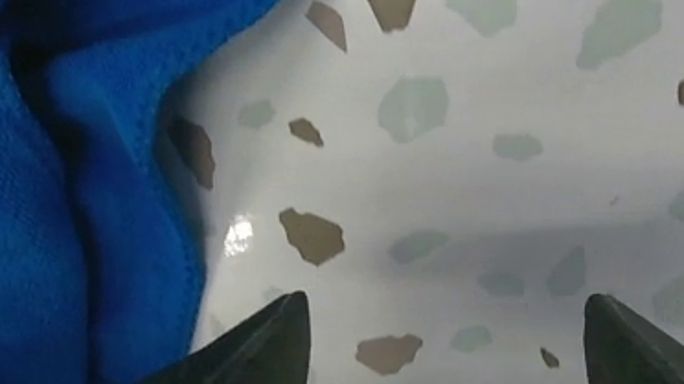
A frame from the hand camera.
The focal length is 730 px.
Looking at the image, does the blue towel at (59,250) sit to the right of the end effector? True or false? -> false
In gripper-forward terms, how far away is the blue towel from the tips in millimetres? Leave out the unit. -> 38
